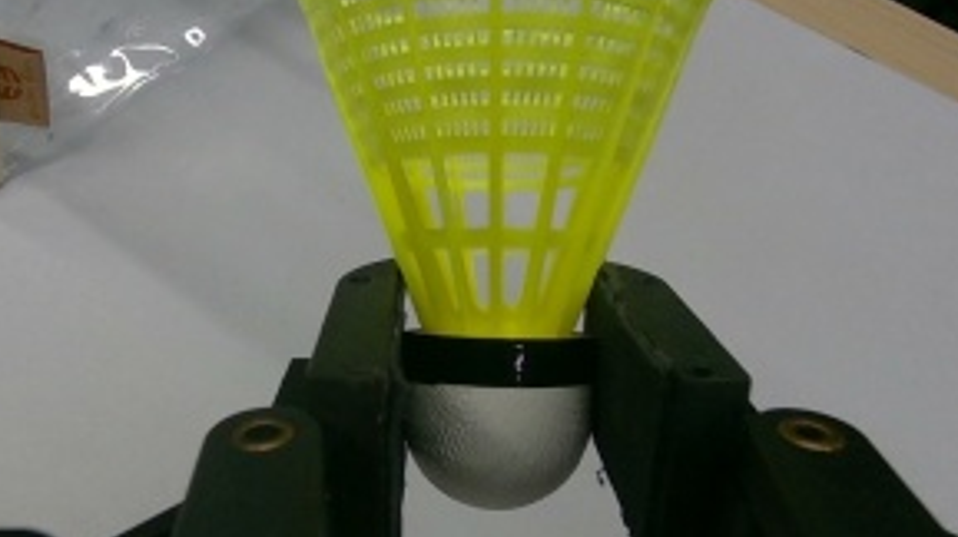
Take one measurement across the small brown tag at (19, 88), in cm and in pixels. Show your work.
True size ≈ 3.0 cm
Edges: (19, 44), (19, 124)
Apparent size = 124 − 44 = 80 px
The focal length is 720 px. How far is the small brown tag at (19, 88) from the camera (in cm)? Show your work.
Depth = focal length × true size / apparent size = 720 × 3.0 / 80 = 27.0 cm
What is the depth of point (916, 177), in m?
0.322
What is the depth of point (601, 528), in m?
0.235
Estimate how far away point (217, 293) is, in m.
0.262
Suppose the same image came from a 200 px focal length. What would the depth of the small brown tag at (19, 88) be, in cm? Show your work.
Depth = focal length × true size / apparent size = 200 × 3.0 / 80 = 7.5 cm
